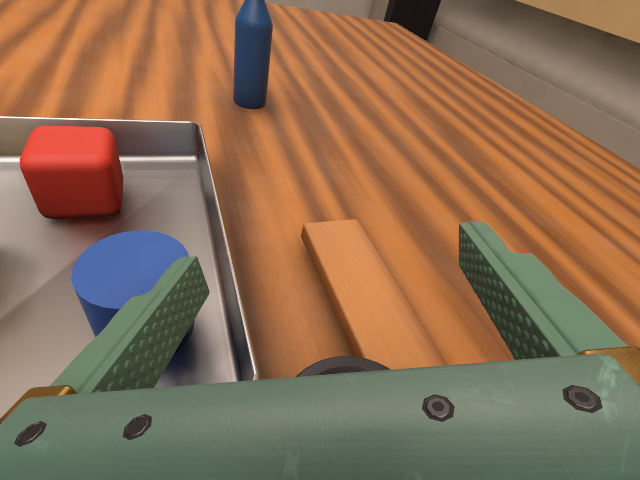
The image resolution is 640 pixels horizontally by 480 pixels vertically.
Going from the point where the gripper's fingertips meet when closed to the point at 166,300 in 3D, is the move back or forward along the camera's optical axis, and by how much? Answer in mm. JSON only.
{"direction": "back", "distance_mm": 25}

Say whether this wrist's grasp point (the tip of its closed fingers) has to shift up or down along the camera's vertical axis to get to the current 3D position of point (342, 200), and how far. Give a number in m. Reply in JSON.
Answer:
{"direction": "up", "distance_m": 0.045}

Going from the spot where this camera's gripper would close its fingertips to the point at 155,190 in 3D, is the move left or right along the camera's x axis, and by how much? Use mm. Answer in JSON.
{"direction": "left", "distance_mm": 131}

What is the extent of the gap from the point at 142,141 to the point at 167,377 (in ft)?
0.67

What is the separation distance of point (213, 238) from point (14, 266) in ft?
0.37

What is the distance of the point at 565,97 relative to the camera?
1.25 metres

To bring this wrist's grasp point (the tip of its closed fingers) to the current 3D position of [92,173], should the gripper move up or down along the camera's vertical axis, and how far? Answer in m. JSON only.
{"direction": "up", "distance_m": 0.050}

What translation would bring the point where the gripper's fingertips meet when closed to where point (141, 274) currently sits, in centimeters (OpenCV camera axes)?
(-8.2, 0.7, 0.6)

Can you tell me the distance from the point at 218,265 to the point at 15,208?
14.2cm

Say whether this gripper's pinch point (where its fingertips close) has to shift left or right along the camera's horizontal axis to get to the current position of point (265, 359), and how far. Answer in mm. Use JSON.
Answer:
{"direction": "left", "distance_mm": 33}

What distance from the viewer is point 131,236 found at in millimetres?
173

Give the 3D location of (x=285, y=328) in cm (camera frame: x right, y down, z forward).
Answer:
(-2.1, 5.3, 21.2)

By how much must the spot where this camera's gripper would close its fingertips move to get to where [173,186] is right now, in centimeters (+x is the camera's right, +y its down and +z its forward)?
(-12.0, -5.2, 13.2)

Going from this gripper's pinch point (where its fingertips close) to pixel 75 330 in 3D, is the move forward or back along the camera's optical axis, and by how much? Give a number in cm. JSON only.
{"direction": "forward", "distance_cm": 3.0}

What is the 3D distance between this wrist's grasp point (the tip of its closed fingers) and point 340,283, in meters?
0.07

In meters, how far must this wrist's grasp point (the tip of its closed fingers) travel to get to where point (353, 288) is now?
0.07

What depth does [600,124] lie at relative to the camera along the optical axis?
115.2cm

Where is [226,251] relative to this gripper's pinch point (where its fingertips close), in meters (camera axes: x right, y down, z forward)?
(-0.055, -0.002, 0.045)

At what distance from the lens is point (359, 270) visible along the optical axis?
230 mm

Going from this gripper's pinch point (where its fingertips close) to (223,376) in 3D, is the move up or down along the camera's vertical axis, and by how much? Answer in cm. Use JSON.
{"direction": "down", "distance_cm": 6.1}
